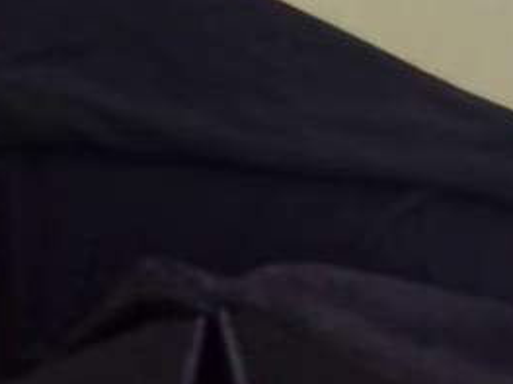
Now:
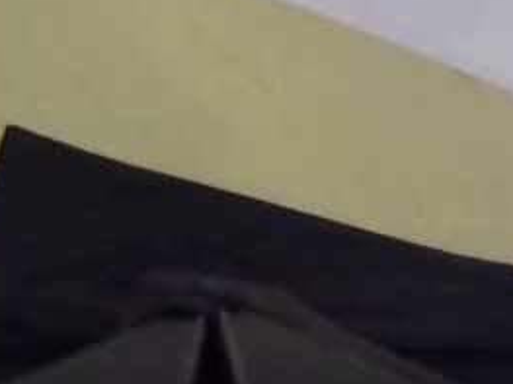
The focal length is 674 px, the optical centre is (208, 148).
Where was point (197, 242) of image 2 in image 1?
[202, 34]
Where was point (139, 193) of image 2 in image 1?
out of view
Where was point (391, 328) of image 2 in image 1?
[394, 156]
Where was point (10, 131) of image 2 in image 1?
out of view
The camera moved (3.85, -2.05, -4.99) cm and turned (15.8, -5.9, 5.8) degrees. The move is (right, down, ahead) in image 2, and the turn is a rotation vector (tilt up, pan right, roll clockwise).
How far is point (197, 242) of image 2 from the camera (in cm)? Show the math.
In image 1: (202, 34)
Lens distortion: small
Without the rotation = (202, 34) rotated by (-15.8, 5.9, -5.8) degrees = (270, 219)
Shift in x = 270 − 197 = 73 px
Pixels from centre = 270 − 208 = 62 px
Depth = (focal length × move right − pixels from centre × move ahead) / shift = (674 × 3.85 − 62 × (-4.99)) / 73 = (2594.9 − (-309.38)) / 73 = 2904.28 / 73 = 39.8 cm
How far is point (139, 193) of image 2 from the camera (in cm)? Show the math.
In image 1: out of view, so can't triangulate
Depth by eye ≈ 40.5 cm
